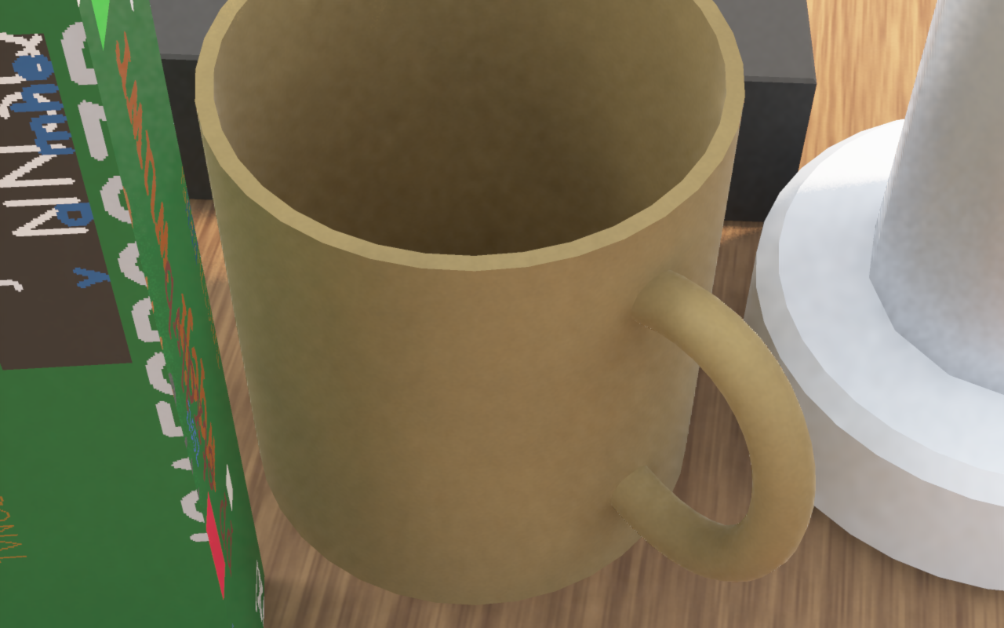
### Please estimate how far the spot at (659, 90) lies from the mug seen at (500, 359). Round it. Spell it out.
Seven centimetres

### Camera-to-spot at (752, 571) range? Round it. Spell it out.
Twenty-seven centimetres

### does the spot at (659, 90) sit further than 10 centimetres away from the lens
Yes

### From this vantage point, how far off is the mug seen at (500, 359)? Round it. Spell it out.
Twenty-five centimetres

